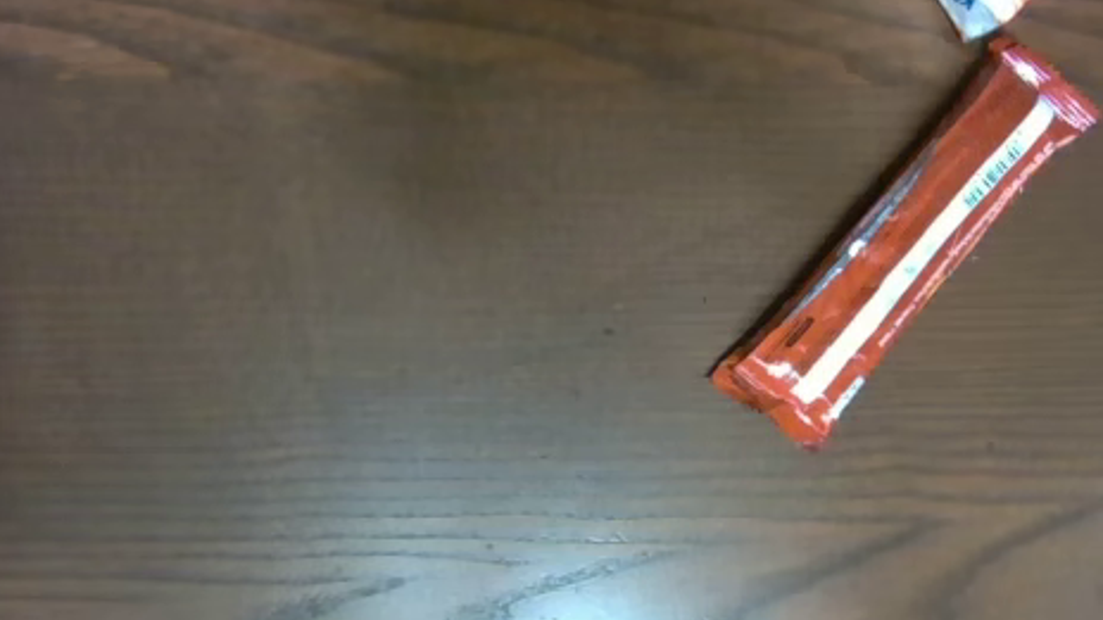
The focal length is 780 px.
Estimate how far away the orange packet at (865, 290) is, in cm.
29.8
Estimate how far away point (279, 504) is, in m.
0.28
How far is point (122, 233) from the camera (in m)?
0.26
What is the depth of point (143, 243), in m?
0.26
